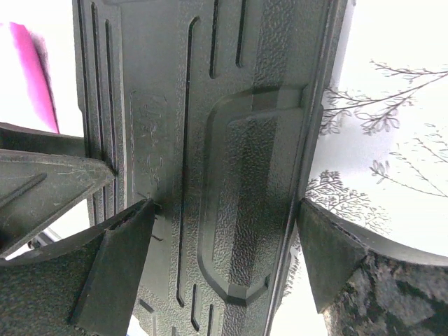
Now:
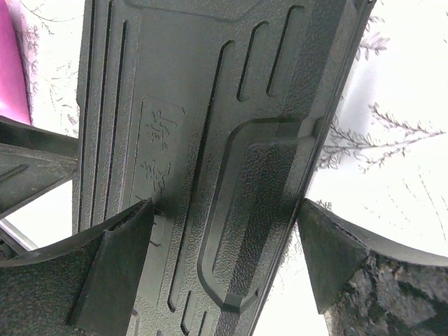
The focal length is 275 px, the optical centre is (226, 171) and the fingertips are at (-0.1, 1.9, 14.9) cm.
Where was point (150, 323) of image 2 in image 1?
[165, 319]
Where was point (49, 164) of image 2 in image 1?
[71, 171]
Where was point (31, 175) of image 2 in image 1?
[51, 186]
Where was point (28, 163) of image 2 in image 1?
[45, 172]
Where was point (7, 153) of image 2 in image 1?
[18, 161]
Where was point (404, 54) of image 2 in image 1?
out of view
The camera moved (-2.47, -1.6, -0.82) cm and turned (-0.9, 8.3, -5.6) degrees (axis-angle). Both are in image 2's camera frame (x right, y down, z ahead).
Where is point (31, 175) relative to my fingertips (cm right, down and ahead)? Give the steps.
Match in image 1: (51, 186)
Lens distortion: small
With the camera's turn undone = (51, 186) rotated by (0.9, -8.3, 5.6) degrees = (-12, 162)
Disparity in x = -12 − 31 = -43 px
Pixels from centre = -12 − 226 = -238 px
Depth = (focal length × move right − pixels from centre × move ahead) ÷ disparity = (275 × (-2.47) − (-238) × (-0.82)) ÷ (-43) = (-679.25 − 195.16) ÷ (-43) = -874.41 ÷ (-43) = 20.3 cm
Right of the camera ≈ -14.6 cm
Down from the camera ≈ 0.3 cm
Offset = (right, down, depth) − fingertips = (-14.6, 0.3, 20.3) − (-0.1, 1.9, 14.9) = (-14.5, -1.6, 5.4) cm
Between the fingers? no
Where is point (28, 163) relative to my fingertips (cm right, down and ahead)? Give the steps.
Match in image 1: (45, 172)
Lens distortion: small
With the camera's turn undone = (45, 172) rotated by (0.9, -8.3, 5.6) degrees = (-18, 146)
Disparity in x = -18 − 28 = -46 px
Pixels from centre = -18 − 226 = -244 px
Depth = (focal length × move right − pixels from centre × move ahead) ÷ disparity = (275 × (-2.47) − (-244) × (-0.82)) ÷ (-46) = (-679.25 − 200.08) ÷ (-46) = -879.33 ÷ (-46) = 19.1 cm
Right of the camera ≈ -14.0 cm
Down from the camera ≈ -0.5 cm
Offset = (right, down, depth) − fingertips = (-14.0, -0.5, 19.1) − (-0.1, 1.9, 14.9) = (-13.9, -2.4, 4.2) cm
Between the fingers? no
